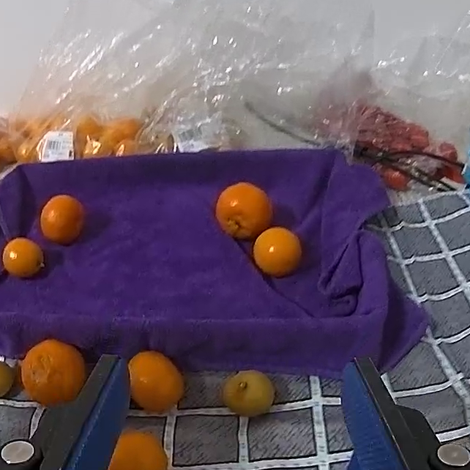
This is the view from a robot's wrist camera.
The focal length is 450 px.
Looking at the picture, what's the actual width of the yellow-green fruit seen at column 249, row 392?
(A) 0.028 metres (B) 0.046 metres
A
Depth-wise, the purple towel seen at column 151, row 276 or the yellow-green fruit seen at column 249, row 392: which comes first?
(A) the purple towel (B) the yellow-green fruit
B
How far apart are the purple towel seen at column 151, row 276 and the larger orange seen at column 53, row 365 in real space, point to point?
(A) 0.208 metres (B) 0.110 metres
B
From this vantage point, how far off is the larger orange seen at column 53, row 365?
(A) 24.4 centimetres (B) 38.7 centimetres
A
